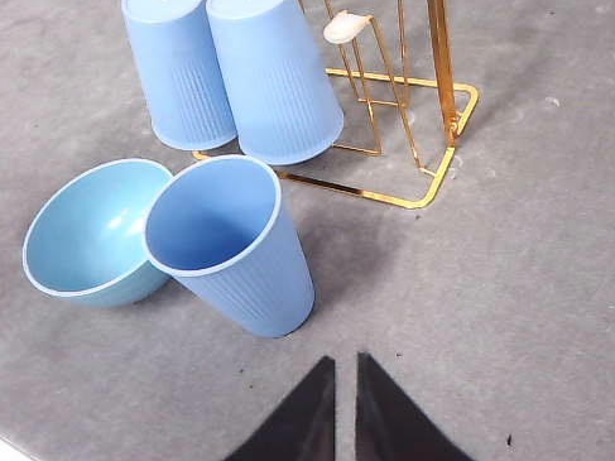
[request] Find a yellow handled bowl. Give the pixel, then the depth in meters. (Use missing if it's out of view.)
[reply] missing
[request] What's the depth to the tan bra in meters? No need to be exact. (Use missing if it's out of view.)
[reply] missing
